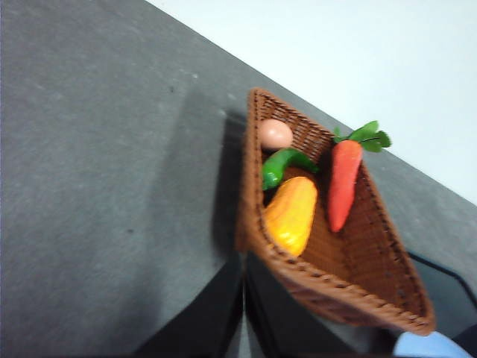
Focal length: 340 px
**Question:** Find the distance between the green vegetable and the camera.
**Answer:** 0.383 metres

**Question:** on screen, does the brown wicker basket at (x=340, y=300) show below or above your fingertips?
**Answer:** below

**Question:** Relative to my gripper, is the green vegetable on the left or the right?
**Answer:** right

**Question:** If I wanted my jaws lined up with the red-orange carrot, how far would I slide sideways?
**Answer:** right: 0.125 metres

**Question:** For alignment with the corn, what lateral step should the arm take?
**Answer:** right: 0.042 metres

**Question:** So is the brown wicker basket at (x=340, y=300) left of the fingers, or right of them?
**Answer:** right

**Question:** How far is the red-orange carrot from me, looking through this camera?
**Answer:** 0.431 metres

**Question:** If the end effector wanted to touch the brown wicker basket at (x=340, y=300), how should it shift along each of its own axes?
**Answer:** right: 0.069 metres, down: 0.098 metres, forward: 0.096 metres

